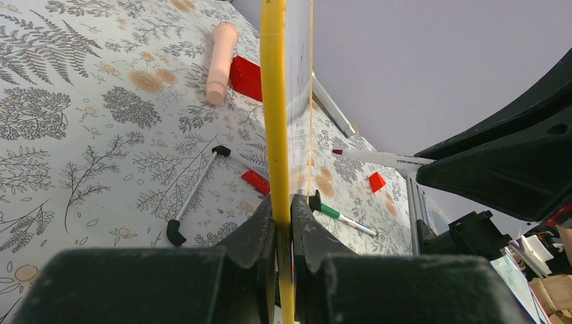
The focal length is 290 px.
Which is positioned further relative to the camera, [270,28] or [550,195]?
[550,195]

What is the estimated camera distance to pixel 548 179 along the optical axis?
17.8 cm

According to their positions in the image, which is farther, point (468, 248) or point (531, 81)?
point (531, 81)

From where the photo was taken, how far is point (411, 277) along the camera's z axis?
1.28 inches

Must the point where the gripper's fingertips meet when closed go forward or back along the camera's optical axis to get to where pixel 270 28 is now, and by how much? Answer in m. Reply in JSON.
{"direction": "back", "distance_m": 0.077}

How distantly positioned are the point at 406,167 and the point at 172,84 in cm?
33.2

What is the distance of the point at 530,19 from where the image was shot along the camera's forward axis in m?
0.64

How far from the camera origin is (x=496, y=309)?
0.101 ft

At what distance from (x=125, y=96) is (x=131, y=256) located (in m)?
0.35

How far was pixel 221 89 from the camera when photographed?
42.8 cm

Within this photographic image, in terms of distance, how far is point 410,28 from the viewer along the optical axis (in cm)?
71.1

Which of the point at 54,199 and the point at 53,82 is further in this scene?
the point at 53,82

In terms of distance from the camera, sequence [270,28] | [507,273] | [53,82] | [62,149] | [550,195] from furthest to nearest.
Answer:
[507,273]
[53,82]
[62,149]
[550,195]
[270,28]

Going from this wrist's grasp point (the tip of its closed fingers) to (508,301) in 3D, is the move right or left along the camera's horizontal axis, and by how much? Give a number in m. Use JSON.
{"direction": "right", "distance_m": 0.030}

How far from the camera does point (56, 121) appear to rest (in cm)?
25.7

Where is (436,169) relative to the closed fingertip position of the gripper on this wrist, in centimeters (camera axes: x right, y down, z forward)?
(10.2, -1.6, 4.5)

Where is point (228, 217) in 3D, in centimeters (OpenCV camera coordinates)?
(-6.6, 5.7, 32.2)

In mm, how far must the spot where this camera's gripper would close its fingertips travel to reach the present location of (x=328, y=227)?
306

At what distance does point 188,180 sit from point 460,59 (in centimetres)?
72.0

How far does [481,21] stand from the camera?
0.67m

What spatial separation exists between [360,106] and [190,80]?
53.0cm

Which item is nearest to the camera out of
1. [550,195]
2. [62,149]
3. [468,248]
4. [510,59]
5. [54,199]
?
[550,195]

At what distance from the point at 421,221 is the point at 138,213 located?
623 millimetres

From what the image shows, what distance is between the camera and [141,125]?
31.9 centimetres

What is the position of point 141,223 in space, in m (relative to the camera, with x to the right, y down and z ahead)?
(-0.128, 0.051, 0.252)

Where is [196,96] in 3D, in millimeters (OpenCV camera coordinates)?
(-132, -100, 420)

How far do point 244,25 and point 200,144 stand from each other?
1.657 feet
